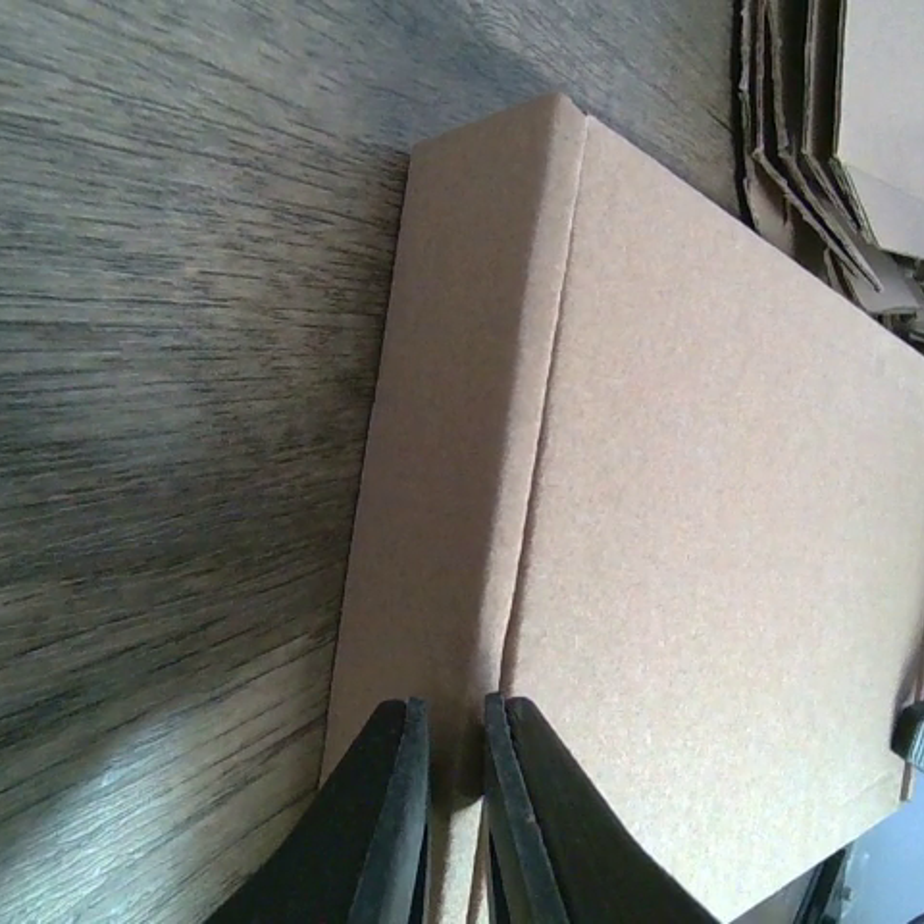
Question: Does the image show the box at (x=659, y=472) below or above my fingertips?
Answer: above

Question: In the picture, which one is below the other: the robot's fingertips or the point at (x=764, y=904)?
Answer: the point at (x=764, y=904)

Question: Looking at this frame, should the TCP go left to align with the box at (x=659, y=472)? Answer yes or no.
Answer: no

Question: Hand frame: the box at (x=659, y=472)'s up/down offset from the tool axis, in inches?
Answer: up 0.8 in

